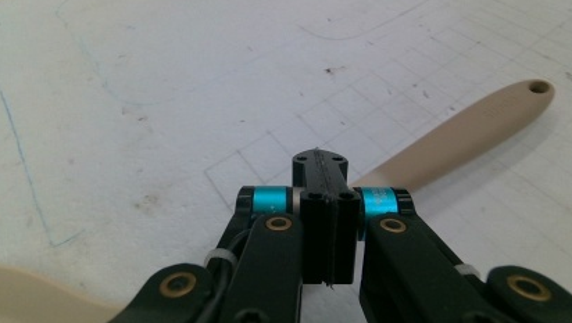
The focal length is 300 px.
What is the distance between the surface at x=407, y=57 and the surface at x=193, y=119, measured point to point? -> 14.1 cm
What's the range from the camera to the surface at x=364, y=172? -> 14.6 cm
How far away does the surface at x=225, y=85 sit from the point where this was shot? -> 18.6 cm
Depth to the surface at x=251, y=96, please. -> 17.9 cm
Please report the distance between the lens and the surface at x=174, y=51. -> 20.7 cm
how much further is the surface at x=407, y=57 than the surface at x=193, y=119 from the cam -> 2.6 cm
